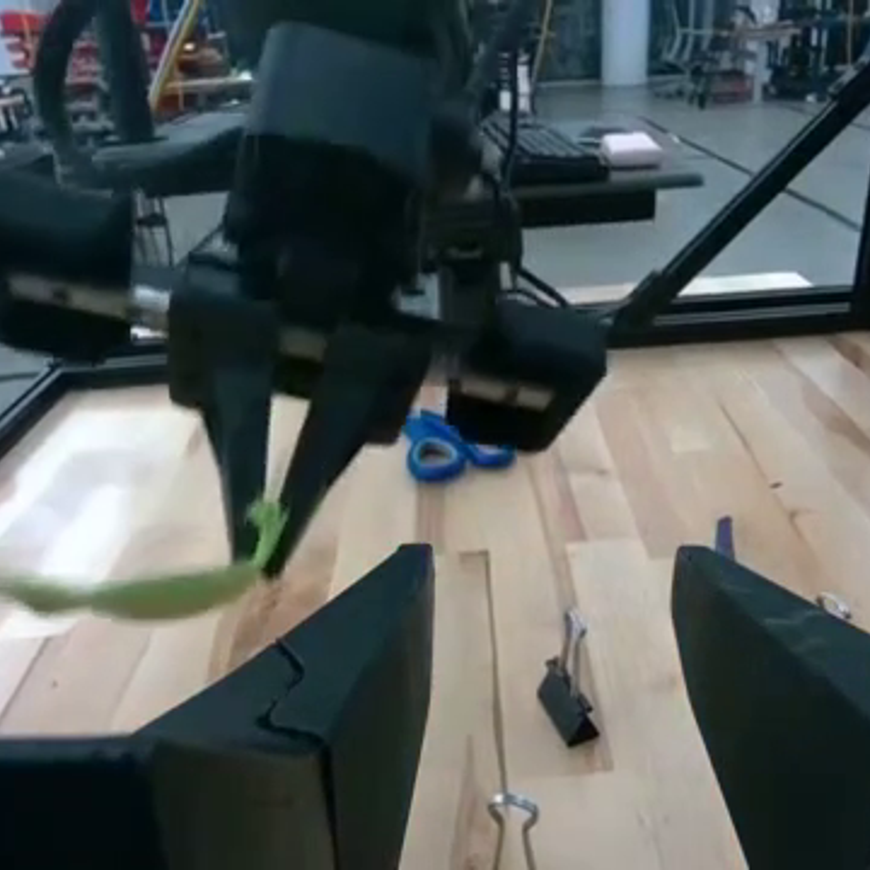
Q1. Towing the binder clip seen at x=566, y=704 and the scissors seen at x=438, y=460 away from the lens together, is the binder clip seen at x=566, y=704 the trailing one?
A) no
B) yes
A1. B) yes

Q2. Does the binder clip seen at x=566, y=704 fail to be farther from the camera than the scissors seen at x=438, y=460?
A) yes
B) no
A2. A) yes

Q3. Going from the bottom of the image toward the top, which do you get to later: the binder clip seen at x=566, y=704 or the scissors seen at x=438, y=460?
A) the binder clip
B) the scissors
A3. B) the scissors

